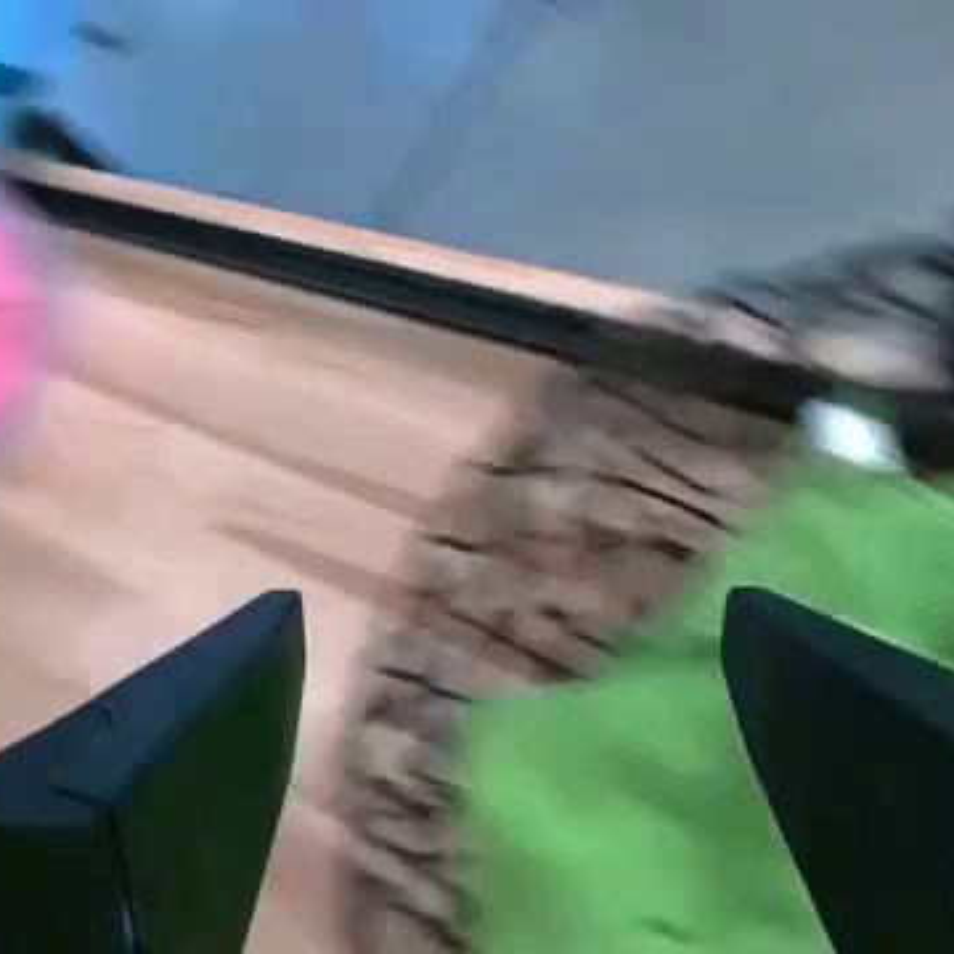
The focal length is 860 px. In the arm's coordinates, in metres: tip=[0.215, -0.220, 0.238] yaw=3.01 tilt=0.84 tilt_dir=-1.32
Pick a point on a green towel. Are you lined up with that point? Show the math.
Green towel: pixel (632, 862)
Where the gripper would land, going straight down: (681, 731)
Offset right in the picture ≈ -0.015 m
Offset up in the picture ≈ -0.030 m
Picture right, in the arm's axes = (cos(yaw), sin(yaw)) = (cos(3.01), sin(3.01)) = (-0.991, 0.131)
Picture up, in the arm's axes = (-sin(yaw), cos(yaw)) = (-0.131, -0.991)
Move = offset right * picture right + offset up * picture up = -0.015 * (-0.991, 0.131) + (-0.030) * (-0.131, -0.991) = (0.019, 0.028) m
New position = tip + move = (0.215, -0.220) + (0.019, 0.028) = (0.234, -0.192) m
Length of the move = sqrt(0.019^2 + 0.028^2) = 0.034 m
Lined up (within 0.02 m)? 0.034 >= 0.02, so no
